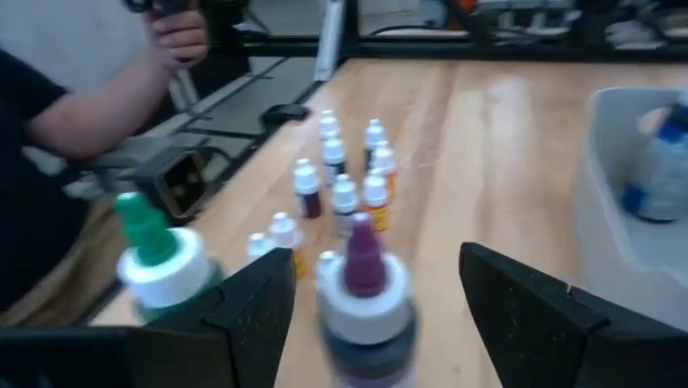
**Is the purple-topped bottle at column 364, row 292 located more distant from the camera compared to the point at column 340, row 15? Return a boolean.**
False

**how far away is the point at column 9, row 119 from the camera in this shot
I need it in metres.**
0.563 meters

**Which one is deeper in the image, the point at column 404, row 314 or the point at column 325, row 206?**
The point at column 325, row 206

**Guess how far the point at column 199, row 94 is from the lens. I need it in metres.**
2.587 meters

**Looking from the camera, how much further away is the point at column 541, row 143 than the point at column 167, row 293? I need it in metres.**
0.217 meters

**The purple-topped bottle at column 364, row 292 to the point at column 340, row 15, how far? I need it in metres.**
0.523 meters

**How long would a straight line from the point at column 325, row 206 to the point at column 9, row 119 be? I need it in metres.**
0.606 meters

